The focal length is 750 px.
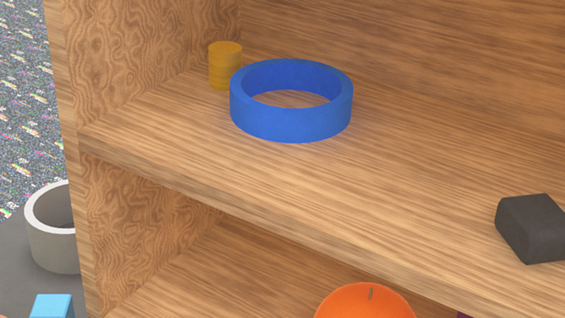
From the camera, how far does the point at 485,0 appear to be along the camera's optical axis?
0.546 meters

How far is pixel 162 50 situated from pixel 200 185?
0.495ft

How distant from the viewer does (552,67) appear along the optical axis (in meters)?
0.541

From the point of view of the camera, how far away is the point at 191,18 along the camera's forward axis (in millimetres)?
615

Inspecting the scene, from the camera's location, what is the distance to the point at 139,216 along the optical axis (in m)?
0.641

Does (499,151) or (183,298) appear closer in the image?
(499,151)

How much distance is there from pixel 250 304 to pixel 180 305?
6.1 cm

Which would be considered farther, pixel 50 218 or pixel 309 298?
pixel 50 218

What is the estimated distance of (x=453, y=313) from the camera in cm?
66.1

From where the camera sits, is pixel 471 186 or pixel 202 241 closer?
pixel 471 186

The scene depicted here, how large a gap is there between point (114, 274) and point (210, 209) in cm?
13.4

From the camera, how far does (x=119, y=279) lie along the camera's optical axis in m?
0.644

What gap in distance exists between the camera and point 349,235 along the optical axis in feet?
1.471

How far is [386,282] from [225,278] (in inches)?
5.81

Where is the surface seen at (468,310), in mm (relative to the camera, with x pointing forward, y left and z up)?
(416, -103, -84)

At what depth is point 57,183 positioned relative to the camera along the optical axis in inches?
29.63

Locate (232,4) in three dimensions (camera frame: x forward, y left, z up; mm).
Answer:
(659, 44, 135)

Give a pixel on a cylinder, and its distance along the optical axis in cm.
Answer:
(223, 64), 58.9 cm
